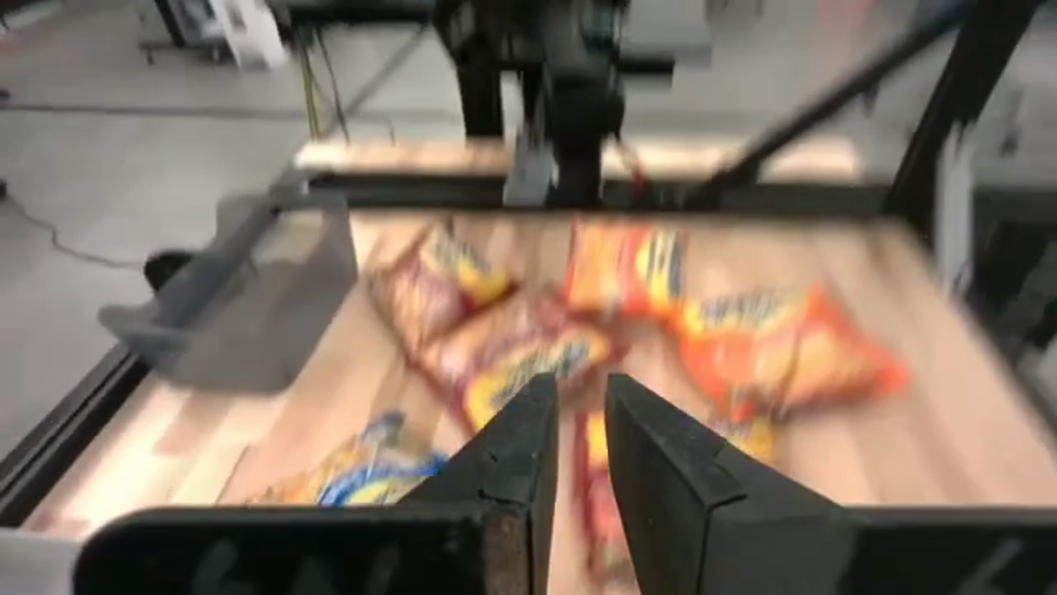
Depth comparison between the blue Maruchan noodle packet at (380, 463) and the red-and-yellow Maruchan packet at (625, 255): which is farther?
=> Farther: the red-and-yellow Maruchan packet
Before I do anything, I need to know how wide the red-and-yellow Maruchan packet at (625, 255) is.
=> I'd say 109 mm.
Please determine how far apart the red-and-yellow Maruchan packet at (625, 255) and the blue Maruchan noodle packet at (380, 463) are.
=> It comes to 293 mm.
